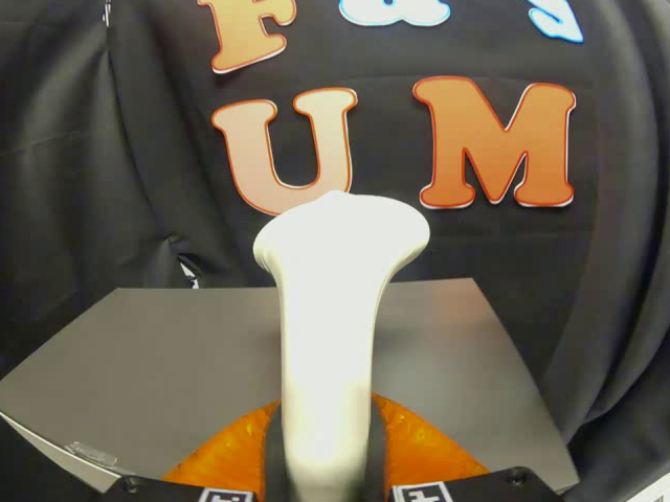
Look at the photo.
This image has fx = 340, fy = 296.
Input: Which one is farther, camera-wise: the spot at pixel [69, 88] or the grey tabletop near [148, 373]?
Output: spot at pixel [69, 88]
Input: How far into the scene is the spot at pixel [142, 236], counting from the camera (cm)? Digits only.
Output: 85.7
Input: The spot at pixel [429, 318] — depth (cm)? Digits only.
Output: 36.1
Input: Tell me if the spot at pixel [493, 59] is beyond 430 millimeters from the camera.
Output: Yes.
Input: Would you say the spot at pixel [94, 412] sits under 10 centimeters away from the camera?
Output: No.
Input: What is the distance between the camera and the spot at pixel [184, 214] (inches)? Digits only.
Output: 35.8
